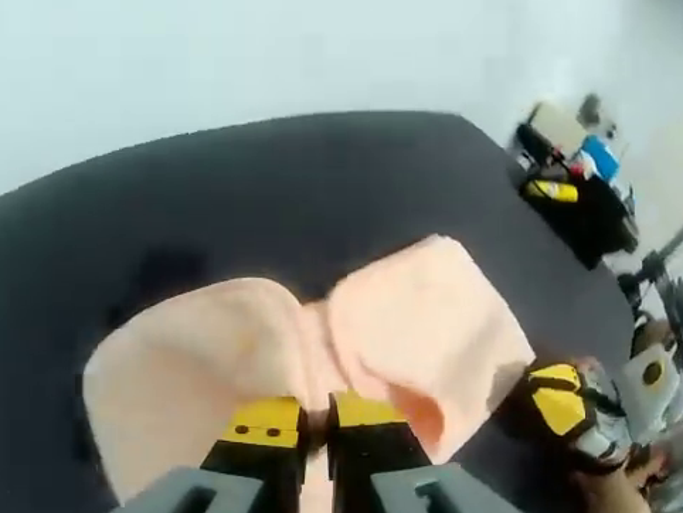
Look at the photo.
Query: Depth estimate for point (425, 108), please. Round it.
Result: Somewhere near 0.60 metres.
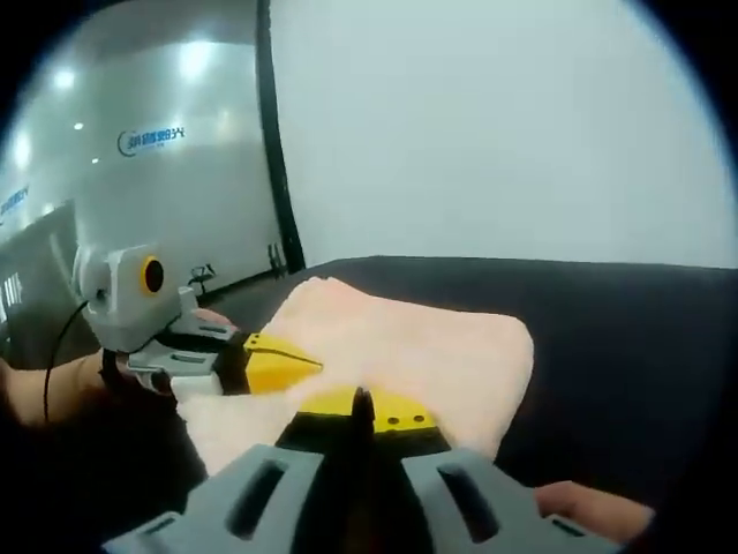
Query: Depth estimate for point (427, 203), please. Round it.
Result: Somewhere near 0.48 metres.
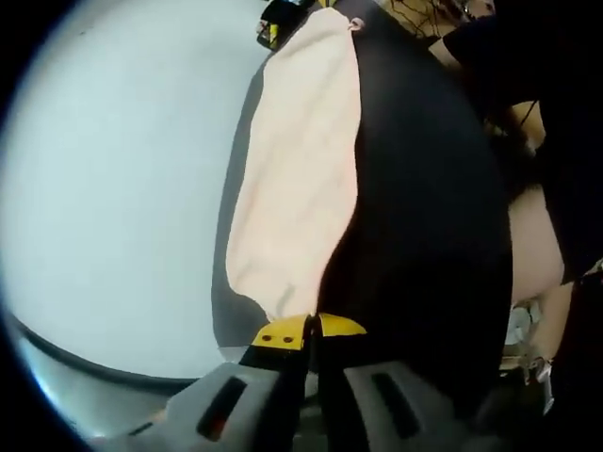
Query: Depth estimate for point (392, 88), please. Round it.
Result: Somewhere near 0.12 metres.
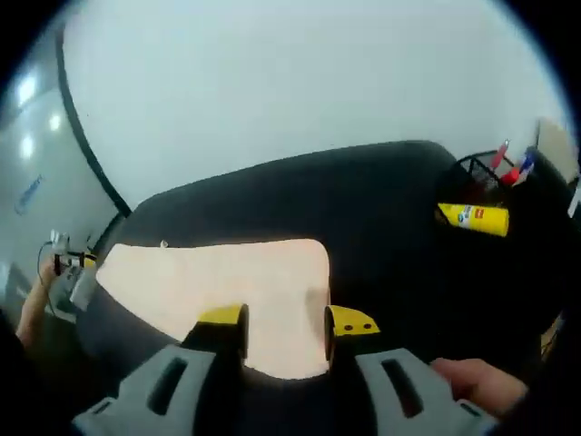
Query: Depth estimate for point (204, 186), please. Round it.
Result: Somewhere near 0.54 metres.
